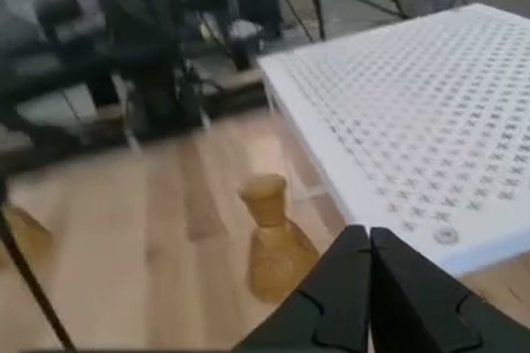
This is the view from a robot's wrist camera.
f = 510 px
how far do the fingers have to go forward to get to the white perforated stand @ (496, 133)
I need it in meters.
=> 0.166 meters.
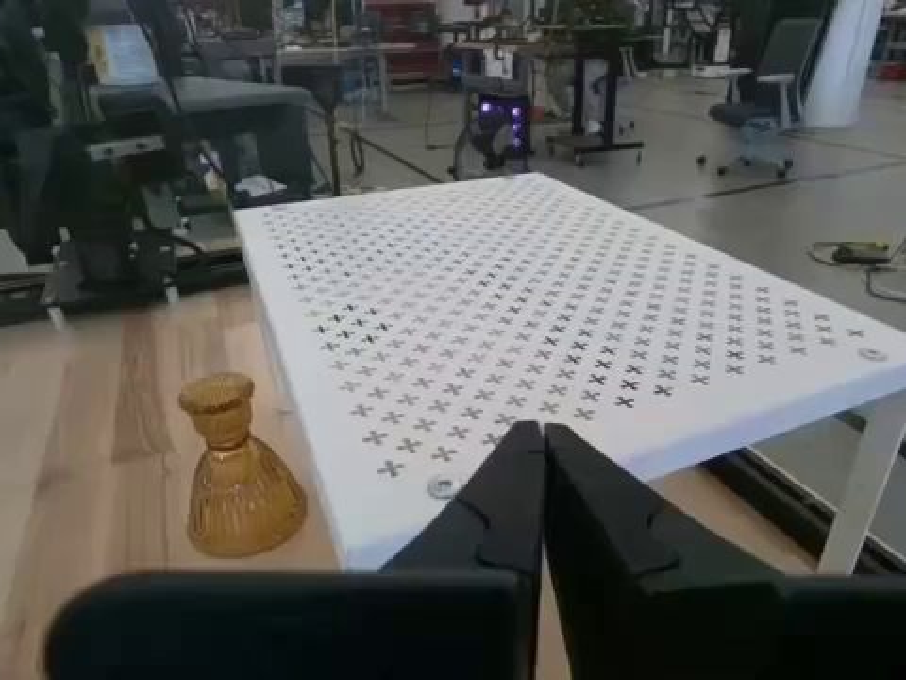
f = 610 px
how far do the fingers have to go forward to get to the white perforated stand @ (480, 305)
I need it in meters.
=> 0.156 meters.
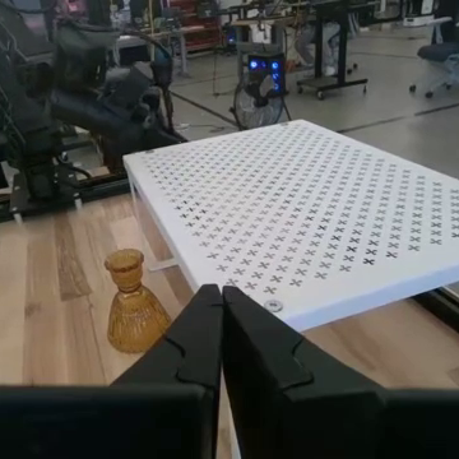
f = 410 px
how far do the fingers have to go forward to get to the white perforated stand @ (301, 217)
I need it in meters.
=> 0.182 meters.
